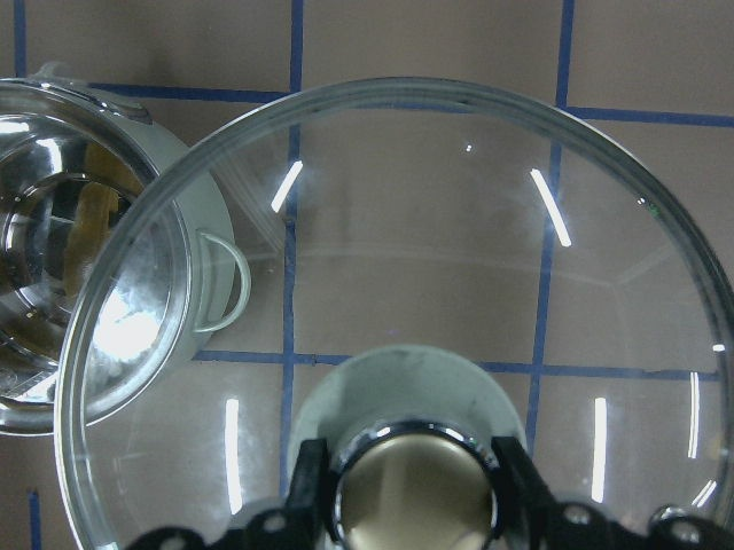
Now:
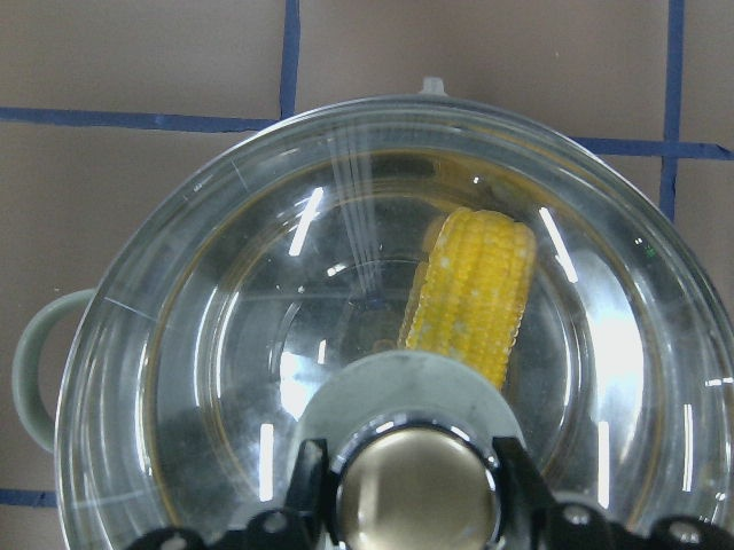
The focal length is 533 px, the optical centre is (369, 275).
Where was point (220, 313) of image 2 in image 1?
out of view
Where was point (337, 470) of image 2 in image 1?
moved
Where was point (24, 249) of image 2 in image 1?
out of view
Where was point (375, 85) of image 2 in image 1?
[81, 53]
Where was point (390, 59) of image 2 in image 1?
[90, 34]
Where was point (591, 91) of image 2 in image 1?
[235, 55]
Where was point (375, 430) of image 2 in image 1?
moved
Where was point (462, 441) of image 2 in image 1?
moved
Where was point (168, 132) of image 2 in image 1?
out of view
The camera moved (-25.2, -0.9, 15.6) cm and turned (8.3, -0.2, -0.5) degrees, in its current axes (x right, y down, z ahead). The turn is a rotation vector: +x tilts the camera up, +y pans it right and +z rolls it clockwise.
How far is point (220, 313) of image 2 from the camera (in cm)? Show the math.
In image 1: out of view, so can't triangulate
Depth ≈ 25.2 cm
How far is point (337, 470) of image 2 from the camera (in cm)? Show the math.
In image 1: it moved, so can't triangulate
Depth ≈ 13.9 cm
